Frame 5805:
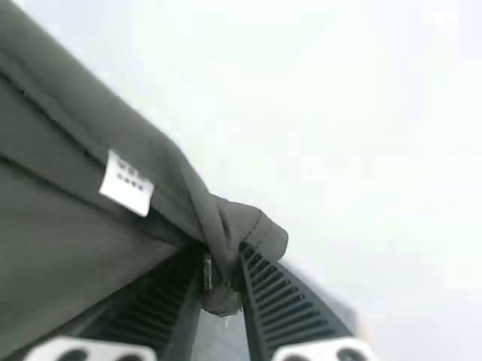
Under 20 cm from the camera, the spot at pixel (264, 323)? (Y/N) Y
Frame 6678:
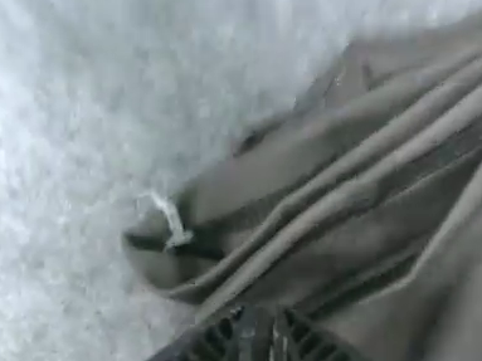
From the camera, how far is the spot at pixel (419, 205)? 16.2 cm
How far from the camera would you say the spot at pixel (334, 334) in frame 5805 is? 8.2 cm
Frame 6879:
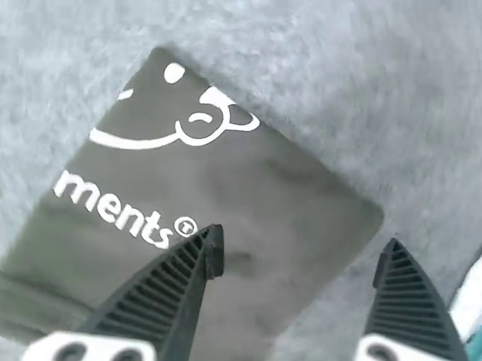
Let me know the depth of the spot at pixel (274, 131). 20.1 cm
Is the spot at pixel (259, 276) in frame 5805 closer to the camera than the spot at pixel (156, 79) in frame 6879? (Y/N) Y
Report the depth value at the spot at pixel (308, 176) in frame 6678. 16.4 cm
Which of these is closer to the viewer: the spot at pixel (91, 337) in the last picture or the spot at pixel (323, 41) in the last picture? the spot at pixel (91, 337) in the last picture
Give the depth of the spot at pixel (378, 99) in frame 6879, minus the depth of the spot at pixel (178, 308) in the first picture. 10.9 cm
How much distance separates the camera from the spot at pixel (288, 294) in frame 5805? 9.7 cm
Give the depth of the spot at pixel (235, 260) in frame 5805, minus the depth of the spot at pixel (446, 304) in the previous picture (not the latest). -3.6 cm
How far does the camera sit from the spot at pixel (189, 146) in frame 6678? 17.7 cm
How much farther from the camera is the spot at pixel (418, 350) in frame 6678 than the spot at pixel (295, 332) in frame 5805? 7.8 cm
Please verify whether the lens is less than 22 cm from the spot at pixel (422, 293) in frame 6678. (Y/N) Y
